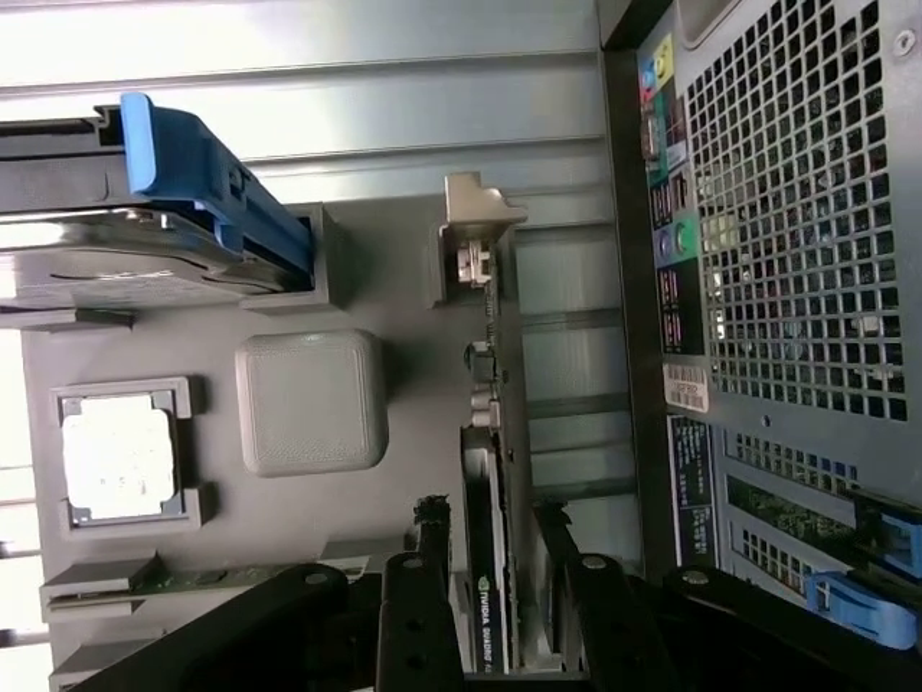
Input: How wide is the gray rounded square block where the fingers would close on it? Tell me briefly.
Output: 2.9 cm, roughly.
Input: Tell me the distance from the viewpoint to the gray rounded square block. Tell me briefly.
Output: Depth: 11.2 cm.
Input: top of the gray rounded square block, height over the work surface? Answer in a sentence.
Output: It reaches 14.2 cm.
